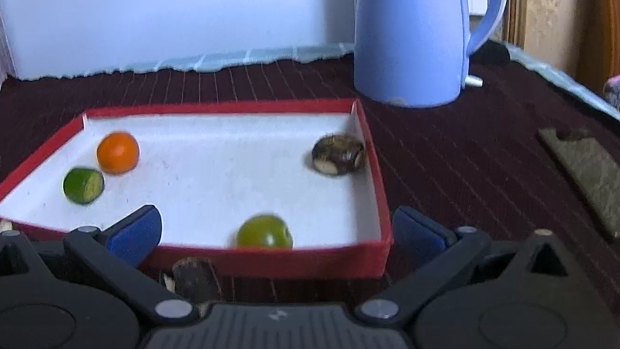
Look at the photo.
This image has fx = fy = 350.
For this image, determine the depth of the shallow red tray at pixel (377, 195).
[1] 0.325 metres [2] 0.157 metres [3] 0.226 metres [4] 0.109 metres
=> [3]
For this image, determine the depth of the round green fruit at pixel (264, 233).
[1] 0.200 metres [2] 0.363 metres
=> [1]
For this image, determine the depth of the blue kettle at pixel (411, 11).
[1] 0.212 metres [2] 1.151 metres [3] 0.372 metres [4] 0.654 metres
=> [3]
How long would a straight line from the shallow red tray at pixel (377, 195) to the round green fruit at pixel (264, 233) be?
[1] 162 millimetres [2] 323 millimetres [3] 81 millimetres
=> [3]
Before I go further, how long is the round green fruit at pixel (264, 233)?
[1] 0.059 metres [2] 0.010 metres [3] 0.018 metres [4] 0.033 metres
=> [4]
